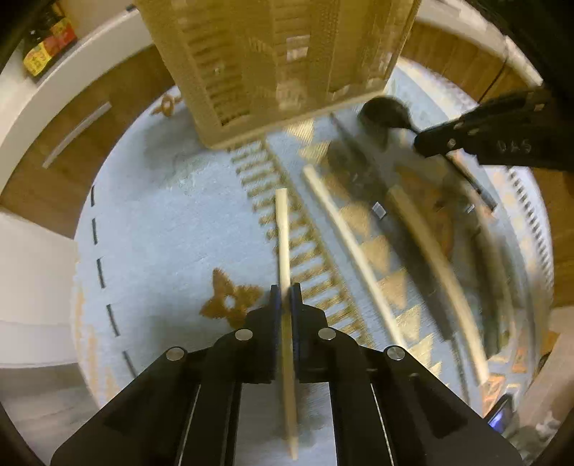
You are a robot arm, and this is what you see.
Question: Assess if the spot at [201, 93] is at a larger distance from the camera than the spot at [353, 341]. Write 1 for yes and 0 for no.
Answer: 1

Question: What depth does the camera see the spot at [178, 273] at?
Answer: 137 mm.

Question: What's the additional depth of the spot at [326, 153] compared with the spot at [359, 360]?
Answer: 91 mm.

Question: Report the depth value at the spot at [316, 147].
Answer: 157 mm.

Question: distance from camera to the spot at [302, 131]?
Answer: 161 mm.

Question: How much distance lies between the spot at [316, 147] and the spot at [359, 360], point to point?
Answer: 144 mm.

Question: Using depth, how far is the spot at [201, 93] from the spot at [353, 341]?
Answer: 151 mm.

